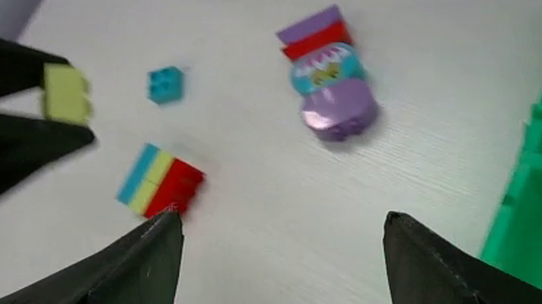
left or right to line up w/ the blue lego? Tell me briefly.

Pretty sure it's left.

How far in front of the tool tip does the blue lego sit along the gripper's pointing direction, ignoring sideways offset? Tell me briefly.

Still 32.9 cm.

